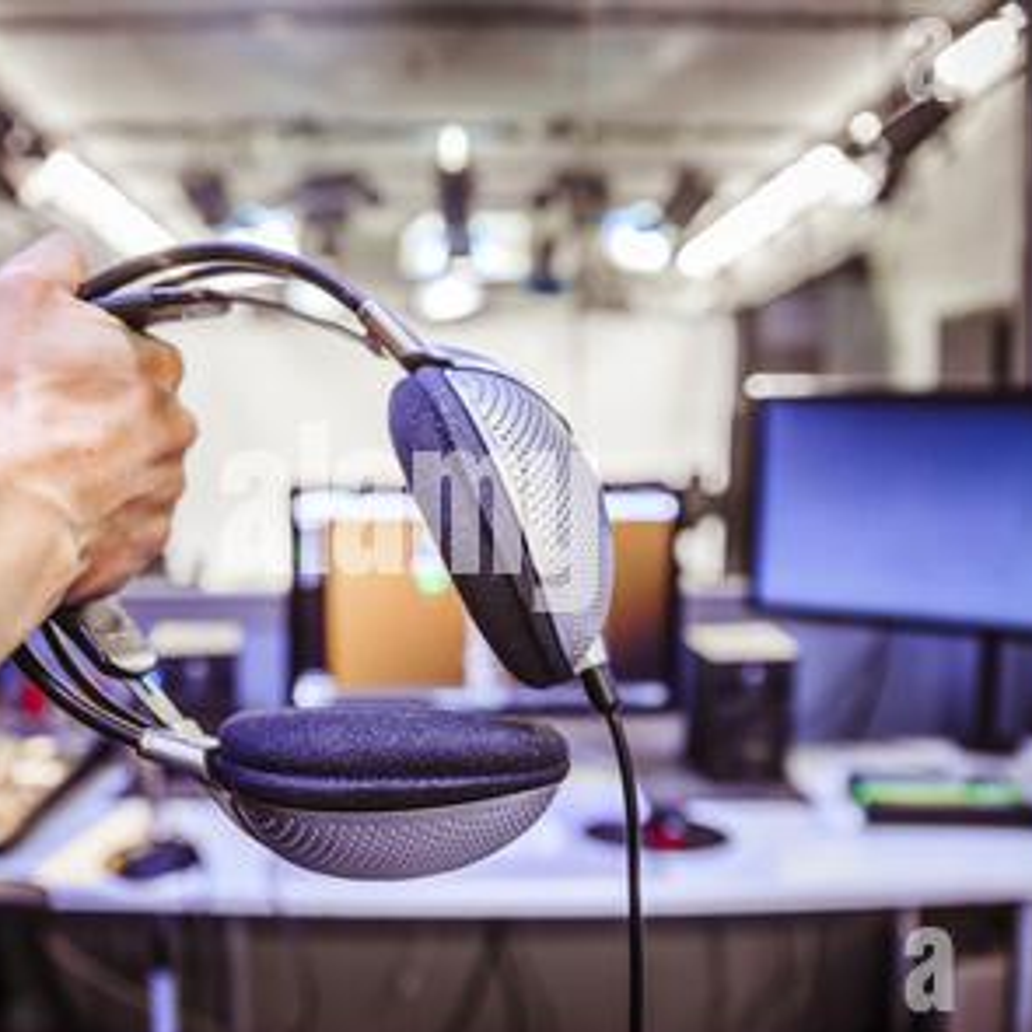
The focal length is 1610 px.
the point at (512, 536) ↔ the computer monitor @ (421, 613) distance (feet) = 4
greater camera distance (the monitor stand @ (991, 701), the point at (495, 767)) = monitor stand @ (991, 701)
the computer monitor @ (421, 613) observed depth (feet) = 7
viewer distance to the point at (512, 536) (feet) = 3
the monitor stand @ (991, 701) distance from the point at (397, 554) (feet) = 3
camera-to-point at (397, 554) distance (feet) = 7
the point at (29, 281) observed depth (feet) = 3
